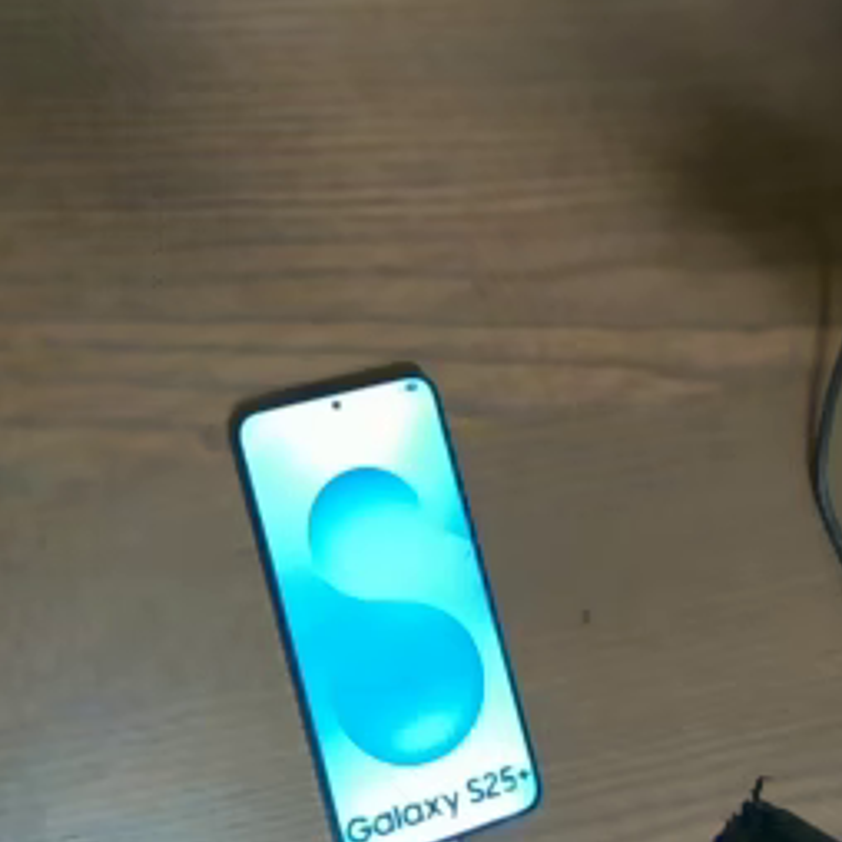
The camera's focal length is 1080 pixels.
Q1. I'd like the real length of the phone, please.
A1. Around 0.161 metres.

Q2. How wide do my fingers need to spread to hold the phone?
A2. Around 0.076 metres.

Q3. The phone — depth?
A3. Around 0.365 metres.

